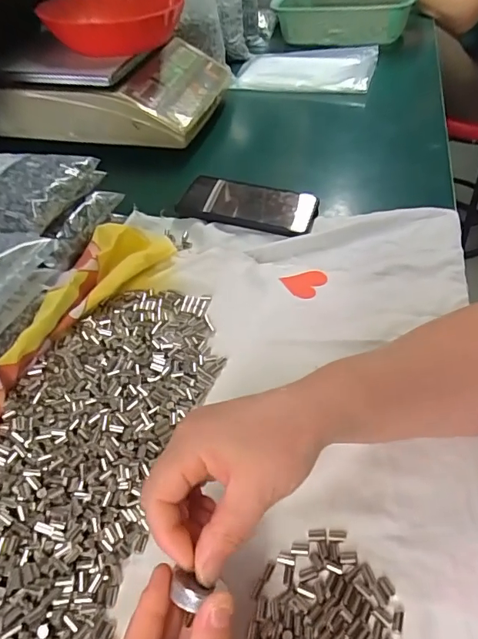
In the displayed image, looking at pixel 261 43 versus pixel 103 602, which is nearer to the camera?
pixel 103 602

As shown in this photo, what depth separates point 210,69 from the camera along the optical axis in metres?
0.777

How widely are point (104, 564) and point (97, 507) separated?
0.117 ft

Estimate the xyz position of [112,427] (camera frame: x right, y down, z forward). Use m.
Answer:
(-0.093, 0.080, 0.347)

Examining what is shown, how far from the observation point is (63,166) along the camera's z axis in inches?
18.71

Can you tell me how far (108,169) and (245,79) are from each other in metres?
0.339

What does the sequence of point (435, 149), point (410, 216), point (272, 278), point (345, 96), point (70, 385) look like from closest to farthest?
1. point (70, 385)
2. point (272, 278)
3. point (410, 216)
4. point (435, 149)
5. point (345, 96)

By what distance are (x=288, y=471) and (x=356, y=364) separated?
83mm

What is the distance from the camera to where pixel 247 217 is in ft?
1.770

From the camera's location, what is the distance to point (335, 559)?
0.285 meters

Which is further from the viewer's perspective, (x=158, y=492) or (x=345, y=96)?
(x=345, y=96)

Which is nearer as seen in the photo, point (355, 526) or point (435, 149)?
point (355, 526)

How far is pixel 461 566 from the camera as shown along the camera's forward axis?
10.85 inches

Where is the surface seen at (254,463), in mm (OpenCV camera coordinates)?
(8, 74, 238)

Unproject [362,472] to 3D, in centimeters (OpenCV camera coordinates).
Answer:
(8.9, 11.0, 32.5)

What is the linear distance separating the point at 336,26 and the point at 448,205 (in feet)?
2.035

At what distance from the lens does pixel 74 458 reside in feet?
1.091

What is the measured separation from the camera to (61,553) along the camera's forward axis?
289 millimetres

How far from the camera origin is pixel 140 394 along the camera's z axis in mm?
369

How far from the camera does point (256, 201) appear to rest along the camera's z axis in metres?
0.566

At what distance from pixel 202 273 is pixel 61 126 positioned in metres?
0.382

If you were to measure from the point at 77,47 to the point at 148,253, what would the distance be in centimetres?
41.6

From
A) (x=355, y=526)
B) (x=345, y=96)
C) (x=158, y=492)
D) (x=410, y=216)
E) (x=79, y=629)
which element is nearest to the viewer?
(x=158, y=492)
